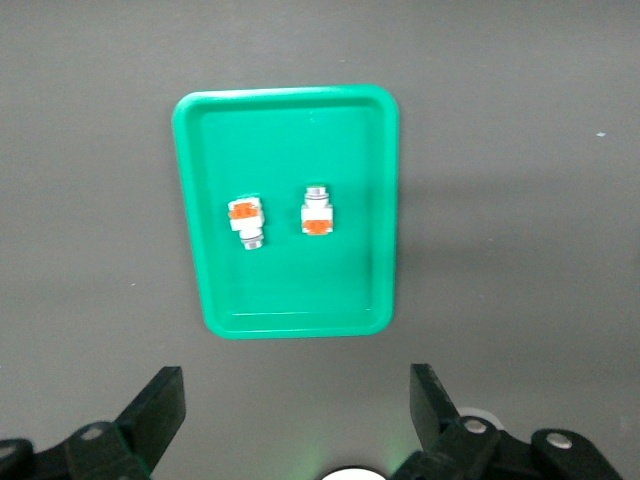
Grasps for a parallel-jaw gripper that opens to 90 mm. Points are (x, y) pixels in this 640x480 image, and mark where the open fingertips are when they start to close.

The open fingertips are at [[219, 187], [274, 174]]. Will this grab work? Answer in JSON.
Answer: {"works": false, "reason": "misses"}

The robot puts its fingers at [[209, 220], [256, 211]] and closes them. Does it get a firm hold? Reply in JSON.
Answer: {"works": false, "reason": "finger_hits_object"}

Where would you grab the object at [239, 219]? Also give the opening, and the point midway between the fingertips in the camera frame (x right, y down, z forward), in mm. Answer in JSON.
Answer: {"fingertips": [[228, 224], [272, 218]], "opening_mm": 59, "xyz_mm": [-97, -31, 518]}

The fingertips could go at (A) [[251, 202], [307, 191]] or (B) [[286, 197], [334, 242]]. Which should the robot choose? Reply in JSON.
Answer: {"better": "B", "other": "finger_hits_object"}

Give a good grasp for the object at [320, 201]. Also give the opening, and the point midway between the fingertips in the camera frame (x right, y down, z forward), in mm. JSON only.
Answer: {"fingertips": [[295, 207], [339, 207]], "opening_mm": 57, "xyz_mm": [-7, -48, 510]}

